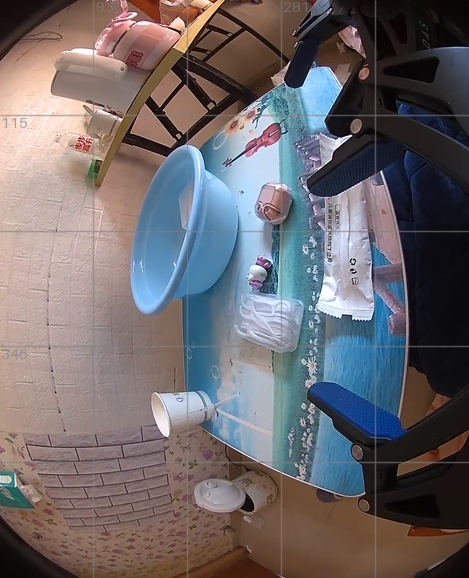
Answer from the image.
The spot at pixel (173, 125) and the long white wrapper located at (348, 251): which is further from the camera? the spot at pixel (173, 125)
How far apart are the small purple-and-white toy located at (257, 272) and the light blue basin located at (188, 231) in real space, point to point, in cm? 8.8 cm
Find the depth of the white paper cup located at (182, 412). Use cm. 28.6 cm
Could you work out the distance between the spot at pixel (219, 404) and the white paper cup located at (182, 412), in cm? 6.0 cm
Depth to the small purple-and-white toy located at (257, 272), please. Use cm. 24.6 cm
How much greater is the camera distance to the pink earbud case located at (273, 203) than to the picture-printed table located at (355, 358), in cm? 5.1 cm
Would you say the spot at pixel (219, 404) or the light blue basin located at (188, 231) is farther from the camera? the spot at pixel (219, 404)
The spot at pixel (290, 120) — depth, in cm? 24.4 cm
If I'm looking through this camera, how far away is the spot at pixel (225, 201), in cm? 27.4 cm
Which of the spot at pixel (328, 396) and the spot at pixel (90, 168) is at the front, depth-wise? the spot at pixel (328, 396)
